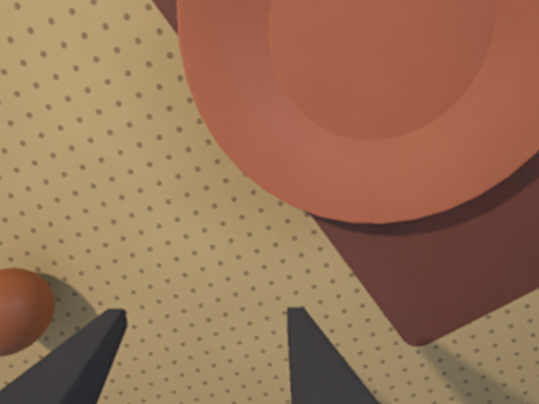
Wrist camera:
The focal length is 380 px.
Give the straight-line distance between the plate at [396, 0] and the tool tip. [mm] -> Distance is 191 millimeters.
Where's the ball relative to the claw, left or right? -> Left for the ball.
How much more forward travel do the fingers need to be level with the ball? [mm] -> I'd say 66 millimeters.
